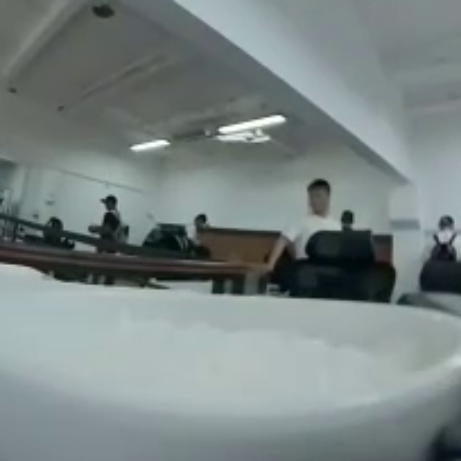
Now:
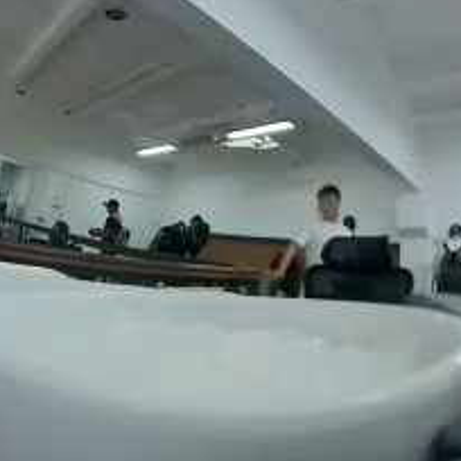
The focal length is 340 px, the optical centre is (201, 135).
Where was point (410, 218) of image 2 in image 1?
[402, 210]
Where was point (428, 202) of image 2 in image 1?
[419, 194]
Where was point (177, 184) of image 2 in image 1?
[171, 178]
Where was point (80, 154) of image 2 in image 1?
[73, 151]
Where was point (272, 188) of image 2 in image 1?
[264, 182]
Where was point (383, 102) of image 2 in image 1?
[372, 95]
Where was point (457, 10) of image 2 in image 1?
[446, 2]
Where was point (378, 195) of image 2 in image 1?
[369, 188]
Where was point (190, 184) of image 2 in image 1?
[185, 178]
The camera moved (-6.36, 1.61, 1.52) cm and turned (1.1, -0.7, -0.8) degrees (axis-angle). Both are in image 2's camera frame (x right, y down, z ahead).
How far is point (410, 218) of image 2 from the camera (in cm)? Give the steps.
Match in image 1: (402, 210)
Lens distortion: too large to triangulate
Depth by eye: about 436.0 cm
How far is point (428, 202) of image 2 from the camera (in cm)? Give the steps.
Match in image 1: (419, 194)
Lens distortion: too large to triangulate
Depth by eye: about 434.4 cm
